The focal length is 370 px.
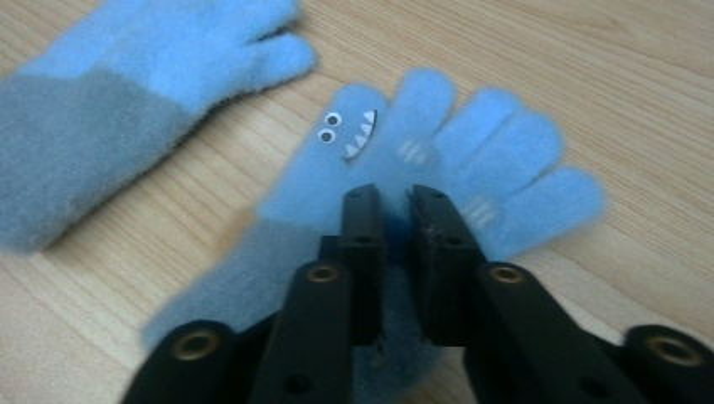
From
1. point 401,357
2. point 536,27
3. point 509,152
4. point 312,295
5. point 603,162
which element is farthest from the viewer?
point 536,27

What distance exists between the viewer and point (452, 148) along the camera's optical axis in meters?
0.111

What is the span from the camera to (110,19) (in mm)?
137

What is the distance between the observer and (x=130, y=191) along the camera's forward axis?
0.390ft

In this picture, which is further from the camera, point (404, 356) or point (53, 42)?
point (53, 42)

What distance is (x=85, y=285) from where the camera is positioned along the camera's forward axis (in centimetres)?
10.6

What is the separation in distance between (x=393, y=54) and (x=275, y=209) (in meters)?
0.086

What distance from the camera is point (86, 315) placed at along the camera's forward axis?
0.103 metres

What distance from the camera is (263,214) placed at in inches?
4.09

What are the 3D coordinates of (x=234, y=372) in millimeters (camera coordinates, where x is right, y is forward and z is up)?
(-18, 55, -26)

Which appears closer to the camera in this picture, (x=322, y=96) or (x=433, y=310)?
(x=433, y=310)

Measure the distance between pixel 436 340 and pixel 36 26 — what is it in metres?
0.191

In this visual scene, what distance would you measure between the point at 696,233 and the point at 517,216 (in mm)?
71

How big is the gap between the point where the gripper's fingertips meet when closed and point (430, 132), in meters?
0.032

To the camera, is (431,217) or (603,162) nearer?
(431,217)

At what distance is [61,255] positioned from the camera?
0.359ft

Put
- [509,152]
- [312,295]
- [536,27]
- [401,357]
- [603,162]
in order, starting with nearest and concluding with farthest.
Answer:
[312,295], [401,357], [509,152], [603,162], [536,27]

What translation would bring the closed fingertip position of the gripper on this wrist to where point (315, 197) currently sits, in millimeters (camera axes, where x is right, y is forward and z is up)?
(-20, -12, 8)

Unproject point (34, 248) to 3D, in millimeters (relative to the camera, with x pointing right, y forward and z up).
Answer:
(-91, 103, -13)

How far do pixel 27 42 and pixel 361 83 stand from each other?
132 millimetres

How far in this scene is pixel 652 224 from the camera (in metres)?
0.120

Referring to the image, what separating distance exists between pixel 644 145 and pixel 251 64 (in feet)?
0.475

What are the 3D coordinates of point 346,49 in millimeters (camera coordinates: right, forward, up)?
(-4, 147, 61)

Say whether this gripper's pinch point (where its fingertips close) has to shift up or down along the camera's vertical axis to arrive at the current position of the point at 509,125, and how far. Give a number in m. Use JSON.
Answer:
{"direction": "up", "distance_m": 0.030}

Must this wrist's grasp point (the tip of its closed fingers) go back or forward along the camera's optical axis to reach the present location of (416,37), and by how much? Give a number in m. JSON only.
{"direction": "forward", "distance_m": 0.039}

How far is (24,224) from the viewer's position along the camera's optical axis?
98 mm
